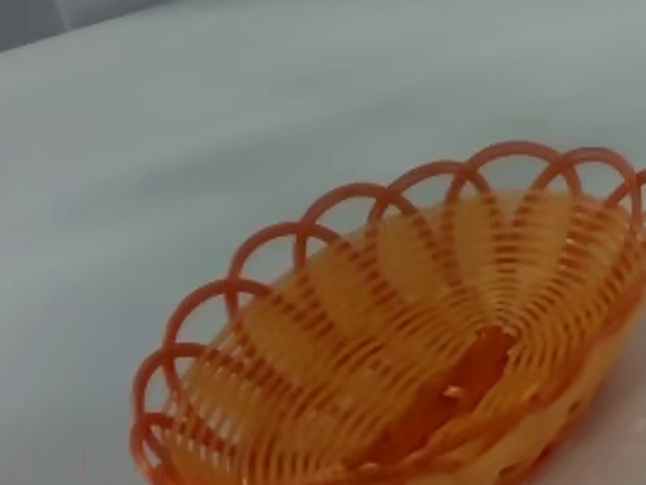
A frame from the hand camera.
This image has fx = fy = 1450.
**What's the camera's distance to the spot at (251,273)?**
523 mm

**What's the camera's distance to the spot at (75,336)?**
512 mm

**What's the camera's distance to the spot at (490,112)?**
614 mm

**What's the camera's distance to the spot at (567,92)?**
614 mm

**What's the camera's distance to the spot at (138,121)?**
707 mm

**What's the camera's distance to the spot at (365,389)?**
423 mm

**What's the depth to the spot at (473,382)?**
419 mm

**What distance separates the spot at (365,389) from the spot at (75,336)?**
133 mm

